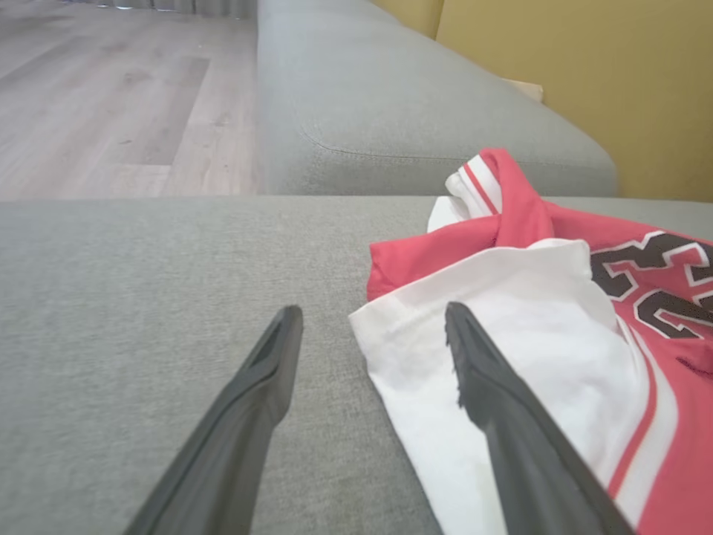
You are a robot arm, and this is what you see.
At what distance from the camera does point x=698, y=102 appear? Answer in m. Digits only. 0.516
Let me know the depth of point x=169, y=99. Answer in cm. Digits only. 142.4
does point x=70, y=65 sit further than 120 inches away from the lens no
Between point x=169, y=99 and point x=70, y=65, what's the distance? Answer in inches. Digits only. 23.0
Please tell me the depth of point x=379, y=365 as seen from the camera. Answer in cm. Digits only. 14.6
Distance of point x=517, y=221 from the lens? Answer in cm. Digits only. 18.0
